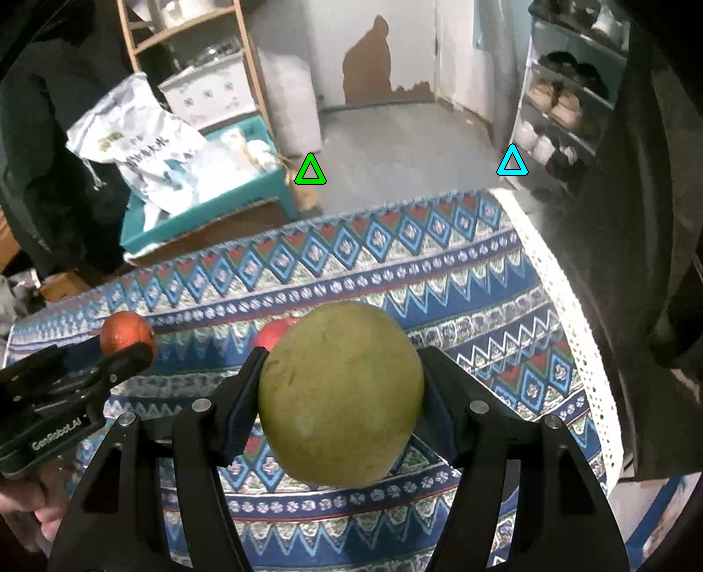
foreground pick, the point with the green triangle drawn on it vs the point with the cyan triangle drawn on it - the point with the cyan triangle drawn on it
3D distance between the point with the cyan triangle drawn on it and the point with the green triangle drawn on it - 80.4 cm
